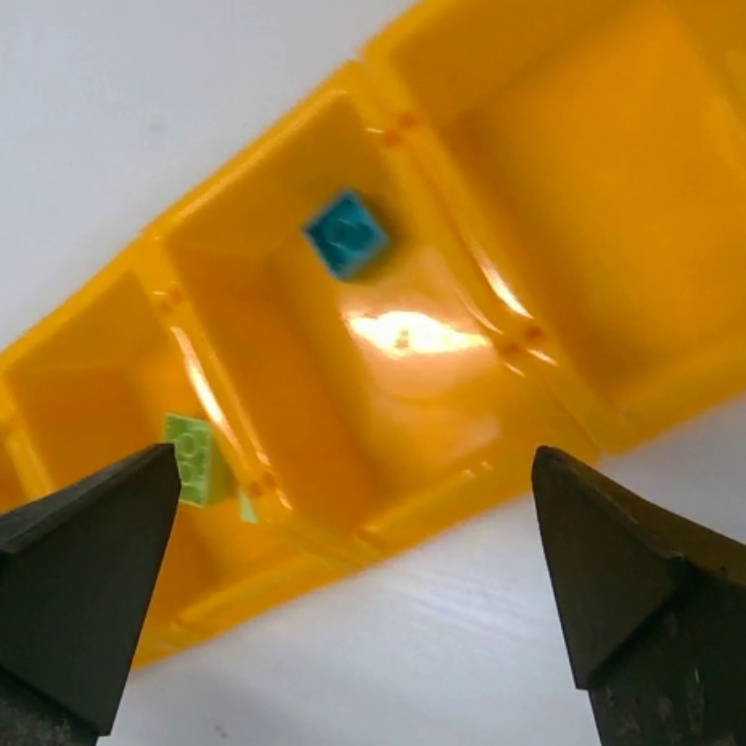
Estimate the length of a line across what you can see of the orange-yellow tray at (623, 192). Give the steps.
Physical size ~ 17.7 cm
Opposite edges: (290, 114), (480, 508)
Size in the image = sqrt((480 - 290)**2 + (508 - 114)**2) = 437 px
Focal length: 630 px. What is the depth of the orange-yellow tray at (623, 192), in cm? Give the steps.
Depth = focal length * physical size / size in the image = 630 * 17.7 / 437 = 25.5 cm
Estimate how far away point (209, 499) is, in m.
0.339
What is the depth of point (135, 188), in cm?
36.8
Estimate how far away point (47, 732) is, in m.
0.093
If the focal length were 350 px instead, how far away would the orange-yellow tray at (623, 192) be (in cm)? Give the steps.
Depth = focal length * physical size / size in the image = 350 * 17.7 / 437 = 14.2 cm
